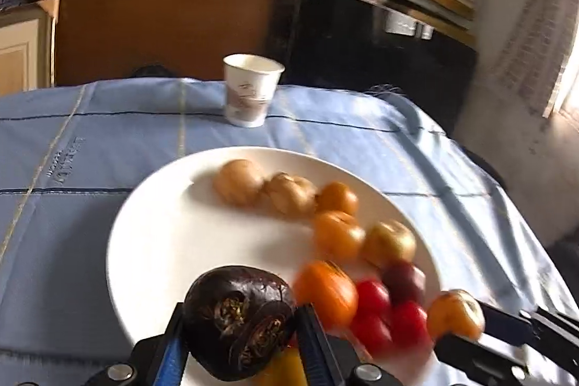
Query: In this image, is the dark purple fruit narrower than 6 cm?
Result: yep
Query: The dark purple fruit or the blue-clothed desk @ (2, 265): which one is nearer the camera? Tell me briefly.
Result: Looks like the dark purple fruit.
